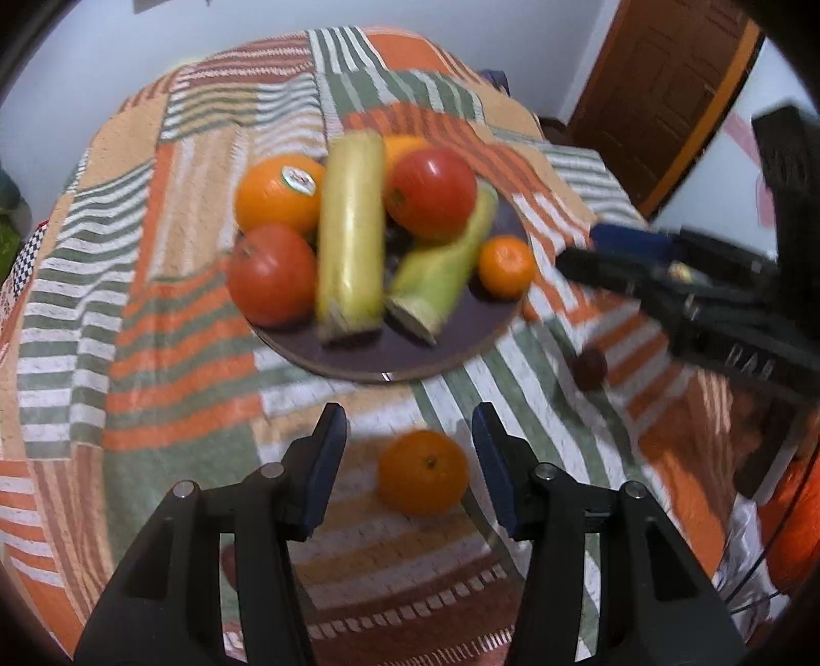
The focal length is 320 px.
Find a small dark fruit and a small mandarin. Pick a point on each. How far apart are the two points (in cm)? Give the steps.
Small dark fruit: at (590, 367), depth ~ 15.8 cm
Small mandarin: at (506, 267), depth ~ 16.3 cm
Offset in the image plane ~ 7.4 cm
Depth offset = 16.3 - 15.8 = 0.5 cm
Distance = sqrt(offset in the image plane**2 + depth offset**2) = sqrt(7.4**2 + 0.5**2) = 7.4 cm
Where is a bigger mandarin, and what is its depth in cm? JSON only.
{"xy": [423, 472], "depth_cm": 10.8}
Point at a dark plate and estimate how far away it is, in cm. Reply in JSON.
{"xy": [359, 369], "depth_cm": 15.1}
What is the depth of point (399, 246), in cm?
17.5
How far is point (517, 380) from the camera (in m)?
0.163
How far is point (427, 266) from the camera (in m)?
0.156
